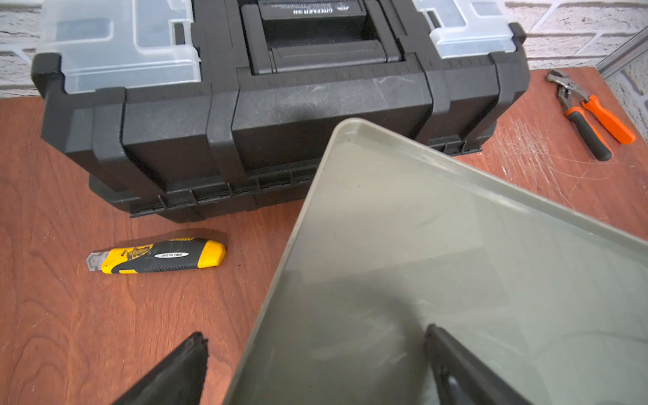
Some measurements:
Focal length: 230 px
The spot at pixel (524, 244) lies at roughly 13 cm from the camera.
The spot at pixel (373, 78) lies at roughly 18 cm from the camera.
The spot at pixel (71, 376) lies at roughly 24 cm from the camera.
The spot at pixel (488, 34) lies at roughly 21 cm from the camera.
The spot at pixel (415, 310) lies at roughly 10 cm from the camera.
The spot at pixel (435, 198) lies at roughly 13 cm from the camera.
